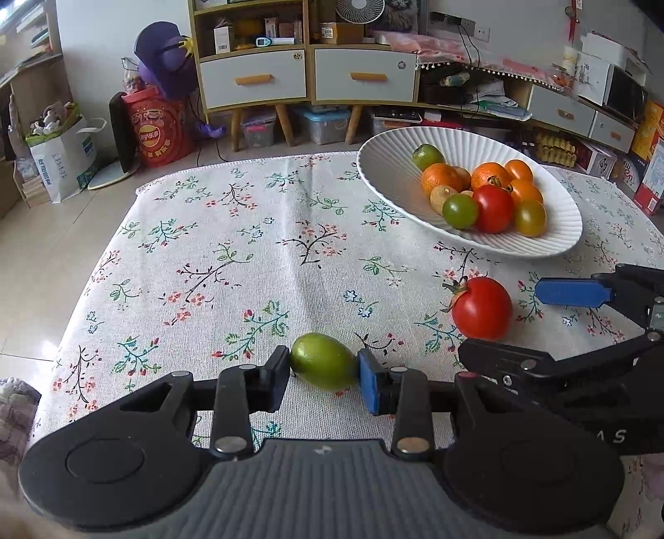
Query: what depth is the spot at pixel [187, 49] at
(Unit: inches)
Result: 29.6 inches from the camera.
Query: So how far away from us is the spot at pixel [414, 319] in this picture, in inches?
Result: 7.2 inches or so.
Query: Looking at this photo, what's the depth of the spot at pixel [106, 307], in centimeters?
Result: It's roughly 19.0 centimeters from the lens.
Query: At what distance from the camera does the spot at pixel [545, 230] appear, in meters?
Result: 0.197 meters.
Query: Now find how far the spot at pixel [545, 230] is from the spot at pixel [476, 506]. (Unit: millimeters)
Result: 233 millimeters or so.
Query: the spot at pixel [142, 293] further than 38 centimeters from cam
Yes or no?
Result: No
